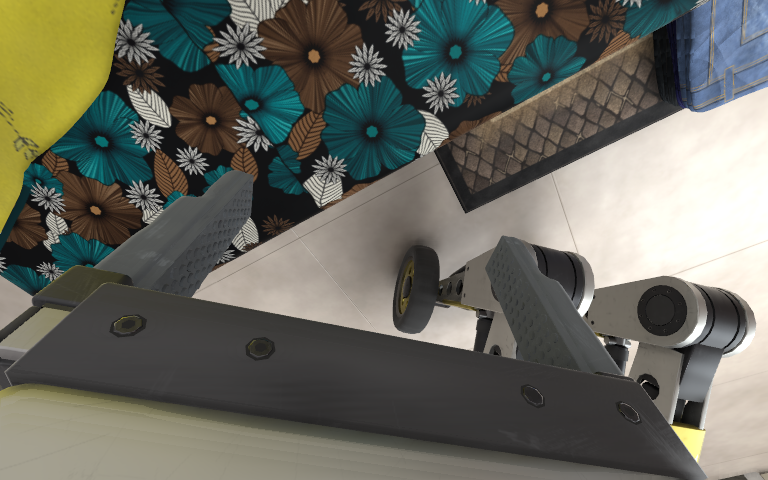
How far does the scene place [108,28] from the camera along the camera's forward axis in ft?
0.93

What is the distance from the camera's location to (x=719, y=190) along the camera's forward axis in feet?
2.60

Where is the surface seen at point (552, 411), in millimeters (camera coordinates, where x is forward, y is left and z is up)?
(62, -31, -31)

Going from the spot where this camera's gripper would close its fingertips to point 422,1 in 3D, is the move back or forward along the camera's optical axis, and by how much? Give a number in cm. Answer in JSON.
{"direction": "forward", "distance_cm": 12.1}

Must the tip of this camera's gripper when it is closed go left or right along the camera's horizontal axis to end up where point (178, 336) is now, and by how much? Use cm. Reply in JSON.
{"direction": "left", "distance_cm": 3.1}

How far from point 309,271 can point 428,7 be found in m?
0.73

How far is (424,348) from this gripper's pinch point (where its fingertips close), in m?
0.09

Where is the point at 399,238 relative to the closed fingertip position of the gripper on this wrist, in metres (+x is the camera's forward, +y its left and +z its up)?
(0.708, -0.042, -0.003)

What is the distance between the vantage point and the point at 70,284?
0.225 feet

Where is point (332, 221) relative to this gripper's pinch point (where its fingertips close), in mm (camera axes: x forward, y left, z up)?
(682, 124, 39)

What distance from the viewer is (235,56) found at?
294 mm

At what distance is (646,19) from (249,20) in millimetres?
327

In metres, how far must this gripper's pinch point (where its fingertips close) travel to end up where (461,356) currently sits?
0.09

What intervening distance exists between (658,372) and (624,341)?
10.2 cm

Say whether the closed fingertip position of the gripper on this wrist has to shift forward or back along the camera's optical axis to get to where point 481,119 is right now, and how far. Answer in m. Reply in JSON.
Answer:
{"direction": "forward", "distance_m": 0.172}

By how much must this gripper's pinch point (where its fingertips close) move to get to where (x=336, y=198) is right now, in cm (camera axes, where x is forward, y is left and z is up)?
(21.5, 4.9, 3.8)

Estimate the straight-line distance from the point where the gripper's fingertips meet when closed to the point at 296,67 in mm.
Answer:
219

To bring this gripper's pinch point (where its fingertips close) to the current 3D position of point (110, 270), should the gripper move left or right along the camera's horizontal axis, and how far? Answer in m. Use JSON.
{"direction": "left", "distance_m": 0.061}

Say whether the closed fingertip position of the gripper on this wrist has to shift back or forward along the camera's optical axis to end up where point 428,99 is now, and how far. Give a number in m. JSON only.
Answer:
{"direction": "forward", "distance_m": 0.160}

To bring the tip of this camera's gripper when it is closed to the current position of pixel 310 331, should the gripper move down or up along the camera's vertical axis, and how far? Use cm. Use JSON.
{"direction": "down", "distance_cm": 2.4}
